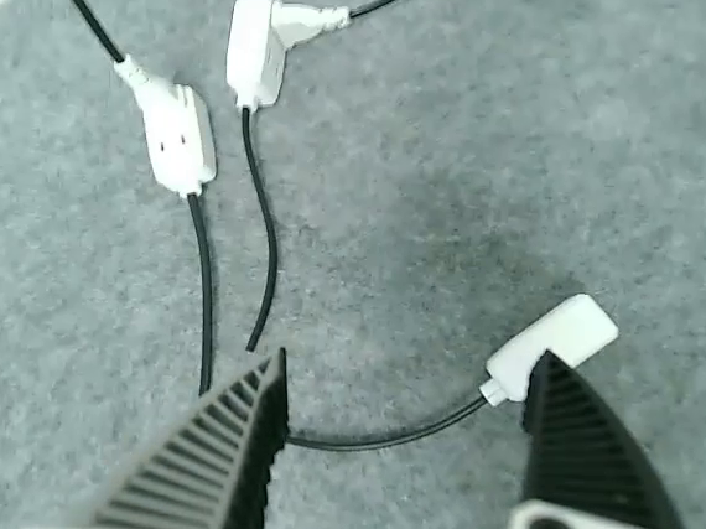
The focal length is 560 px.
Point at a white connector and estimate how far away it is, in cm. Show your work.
Location: (576, 328)
Opposite edges: (484, 396), (602, 310)
Size in the image = sqrt((602 - 484)^2 + (396 - 310)^2) = 146 px
Physical size: about 5.5 cm
Depth = focal length * physical size / size in the image = 560 * 5.5 / 146 = 21.1 cm
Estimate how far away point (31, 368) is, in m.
0.26
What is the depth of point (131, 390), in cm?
25.6
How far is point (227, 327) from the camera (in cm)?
25.0
